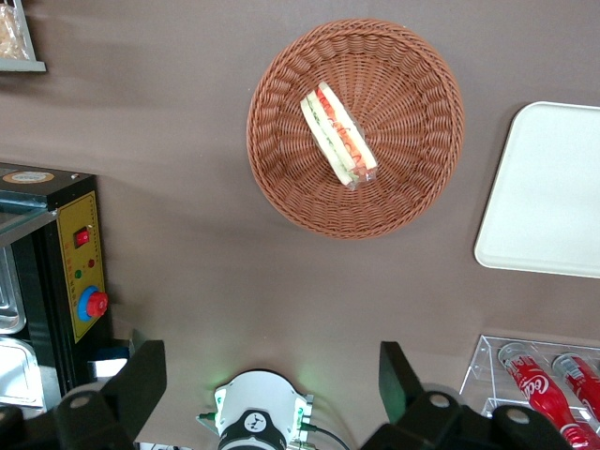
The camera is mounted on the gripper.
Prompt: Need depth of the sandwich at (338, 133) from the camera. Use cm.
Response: 45.5 cm

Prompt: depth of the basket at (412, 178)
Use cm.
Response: 54.7 cm

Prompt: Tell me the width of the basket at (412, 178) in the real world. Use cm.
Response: 28.8 cm

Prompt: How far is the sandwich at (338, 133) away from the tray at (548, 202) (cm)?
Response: 36.9 cm

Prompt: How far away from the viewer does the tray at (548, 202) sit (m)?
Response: 0.569 m

